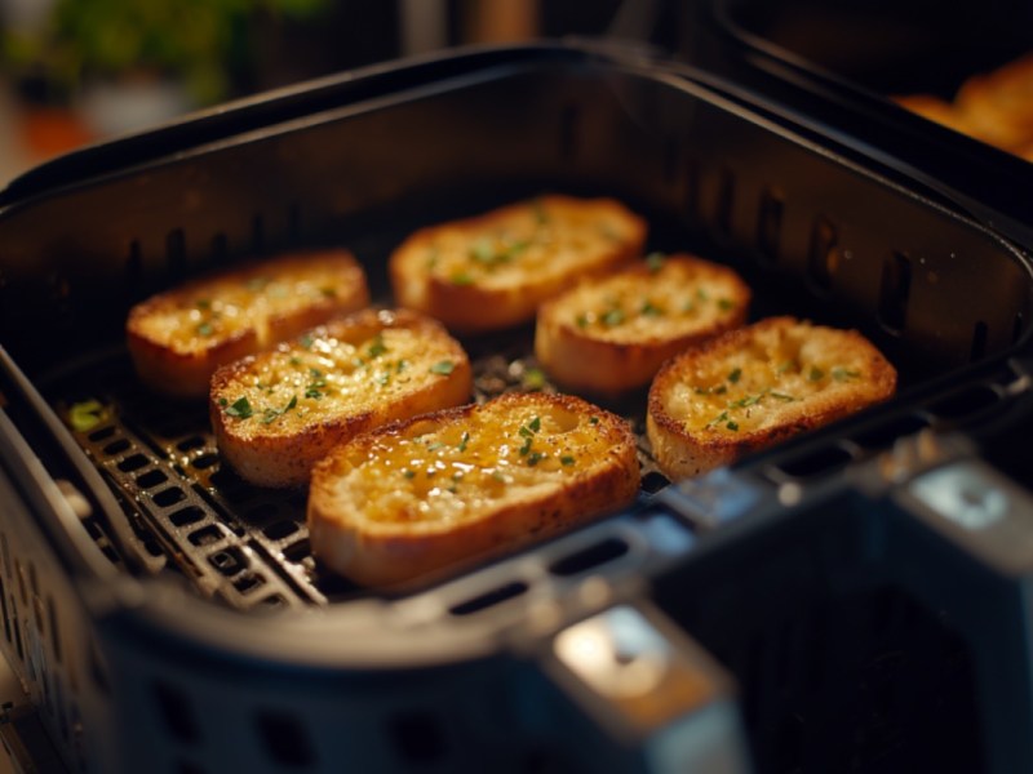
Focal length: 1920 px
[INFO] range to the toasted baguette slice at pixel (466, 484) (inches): 17.9
